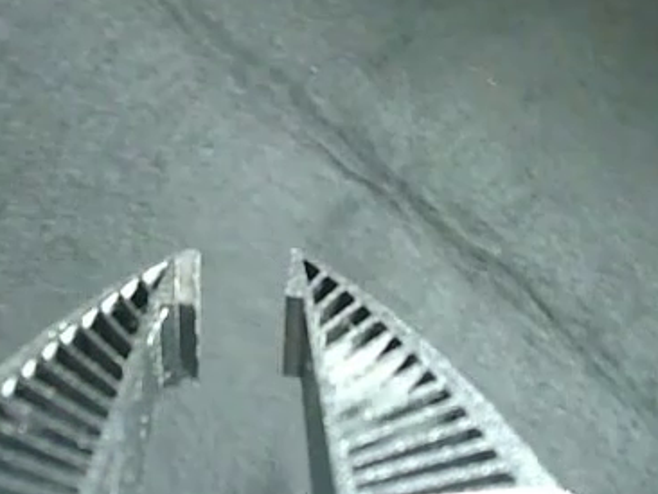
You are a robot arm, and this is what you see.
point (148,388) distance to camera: 10.9 cm
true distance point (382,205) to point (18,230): 9.3 cm
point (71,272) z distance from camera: 18.4 cm
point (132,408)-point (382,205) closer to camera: point (132,408)
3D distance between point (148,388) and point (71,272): 8.4 cm
